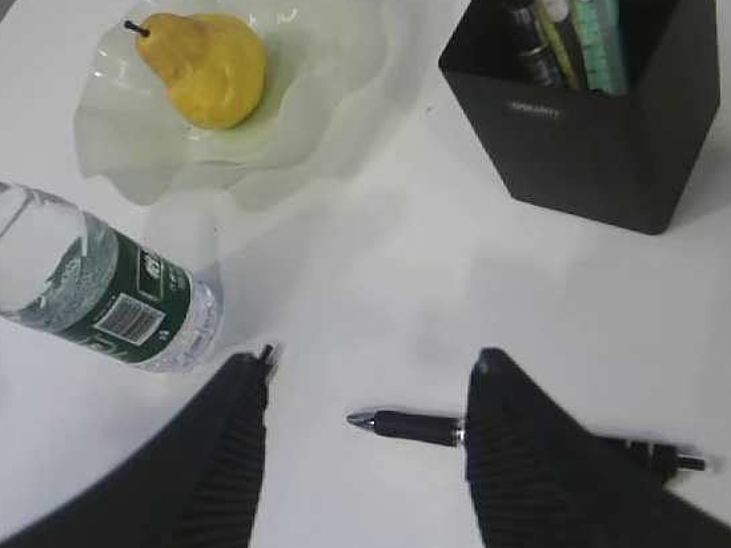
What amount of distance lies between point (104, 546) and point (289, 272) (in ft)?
1.015

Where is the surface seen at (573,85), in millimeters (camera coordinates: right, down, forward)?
(87, -79, 271)

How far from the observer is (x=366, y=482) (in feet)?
0.989

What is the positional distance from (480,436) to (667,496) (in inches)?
1.42

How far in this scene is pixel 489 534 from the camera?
0.106 m

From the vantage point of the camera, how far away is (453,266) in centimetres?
32.4

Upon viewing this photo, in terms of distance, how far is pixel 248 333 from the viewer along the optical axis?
370mm

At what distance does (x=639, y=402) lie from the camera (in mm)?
260

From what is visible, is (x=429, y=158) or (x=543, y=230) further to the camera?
(x=429, y=158)

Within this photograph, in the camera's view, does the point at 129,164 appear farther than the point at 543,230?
Yes

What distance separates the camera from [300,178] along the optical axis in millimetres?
399

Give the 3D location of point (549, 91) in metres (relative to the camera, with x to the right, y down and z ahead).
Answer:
(0.061, -0.061, 0.214)

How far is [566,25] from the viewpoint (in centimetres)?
25.7

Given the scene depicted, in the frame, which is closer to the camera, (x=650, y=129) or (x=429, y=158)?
(x=650, y=129)

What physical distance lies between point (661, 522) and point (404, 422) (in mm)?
229

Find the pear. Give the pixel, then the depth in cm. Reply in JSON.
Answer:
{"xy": [209, 67], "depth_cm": 39.8}

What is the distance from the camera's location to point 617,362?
27.0 centimetres

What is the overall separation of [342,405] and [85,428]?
0.177m
